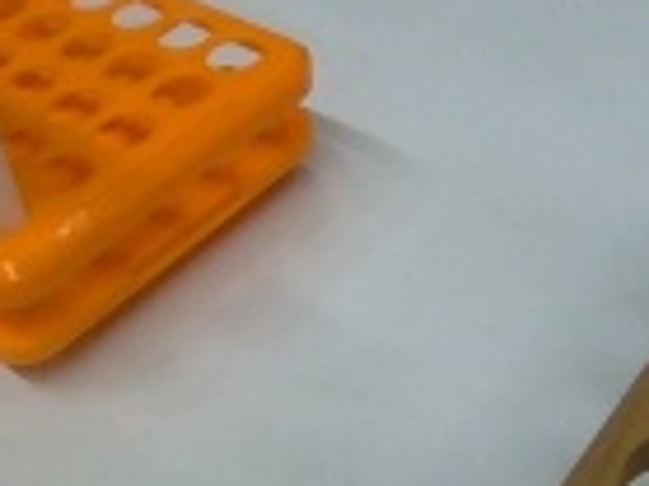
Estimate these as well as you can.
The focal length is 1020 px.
**distance camera pixel <119, 338>**
29.3 centimetres

**What distance separates pixel <427, 189> from the camera?**
32.7 centimetres

**How far away from the viewer does pixel <413, 207> sit?**
32.0 centimetres

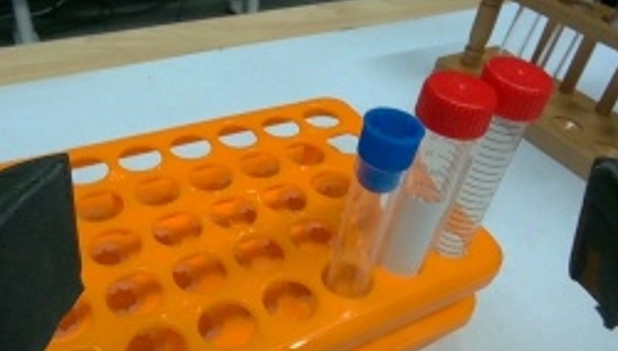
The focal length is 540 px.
**distance camera the orange rack at <159, 270>**
17.7 centimetres

**What distance separates pixel <530, 189> from the camera?**
32.2 centimetres

**How far away from the viewer does pixel <475, 347> sit?**
23.2 centimetres

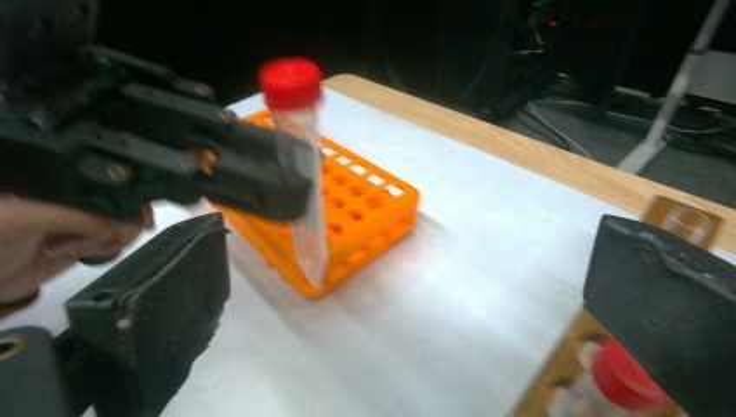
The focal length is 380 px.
**distance camera the orange rack at <361, 204>**
30.7 centimetres

**What distance separates pixel <91, 258> from the camera?**
19.8 centimetres

**How far away from the viewer does pixel <195, 245> sit?**
7.4 centimetres

